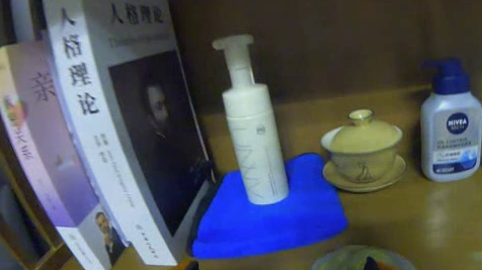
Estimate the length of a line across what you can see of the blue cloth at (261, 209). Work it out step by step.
Real size ≈ 12.8 cm
Opposite edges: (199, 224), (336, 193)
Size in the image = sqrt((336 - 199)^2 + (224 - 193)^2) = 140 px
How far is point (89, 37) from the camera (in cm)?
18.8
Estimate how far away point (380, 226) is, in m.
0.274
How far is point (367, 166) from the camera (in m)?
0.306
